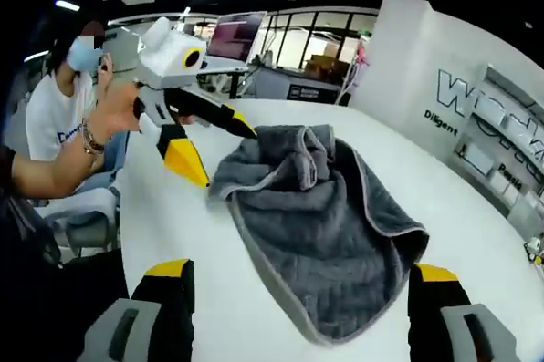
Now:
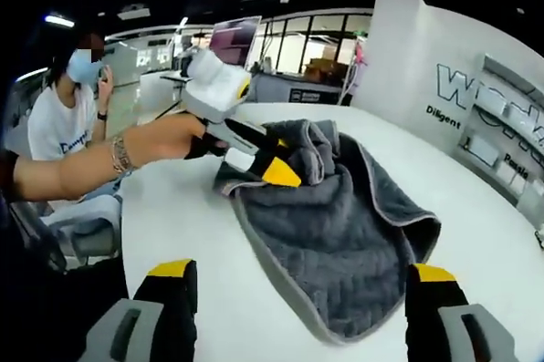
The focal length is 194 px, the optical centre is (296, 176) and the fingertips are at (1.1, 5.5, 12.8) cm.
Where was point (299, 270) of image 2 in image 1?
[291, 276]
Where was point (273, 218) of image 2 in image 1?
[268, 223]
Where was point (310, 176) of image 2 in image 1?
[302, 181]
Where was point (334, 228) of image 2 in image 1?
[326, 235]
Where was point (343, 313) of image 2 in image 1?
[331, 317]
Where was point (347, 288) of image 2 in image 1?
[335, 294]
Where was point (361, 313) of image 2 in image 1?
[348, 318]
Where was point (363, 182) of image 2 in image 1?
[356, 190]
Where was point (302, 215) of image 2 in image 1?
[296, 221]
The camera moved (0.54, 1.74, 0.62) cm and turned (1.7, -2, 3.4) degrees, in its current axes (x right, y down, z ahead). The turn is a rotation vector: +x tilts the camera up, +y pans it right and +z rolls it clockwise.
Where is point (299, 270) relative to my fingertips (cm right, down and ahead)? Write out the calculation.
Match in image 1: (291, 276)
Lens distortion: too large to triangulate
Estimated depth ≈ 17.8 cm
Right of the camera ≈ 0.3 cm
Down from the camera ≈ 9.5 cm
From the fingertips = (right, down, depth) - fingertips = (0.3, 9.5, 17.8) - (1.1, 5.5, 12.8) = (-0.8, 4.0, 5.0) cm
Between the fingers? no
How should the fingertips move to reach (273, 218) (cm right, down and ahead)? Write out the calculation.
Match in image 1: (268, 223)
Lens distortion: too large to triangulate
Estimated depth ≈ 23.4 cm
Right of the camera = (x - centre x) · depth / focal length = (273 - 296) · 23.4 / 194 = -2.8 cm
Down from the camera = (y - centre y) · depth / focal length = (218 - 176) · 23.4 / 194 = 5.1 cm
From the fingertips = (right, down, depth) - fingertips = (-2.8, 5.1, 23.4) - (1.1, 5.5, 12.8) = (-3.9, -0.4, 10.6) cm
Between the fingers? no
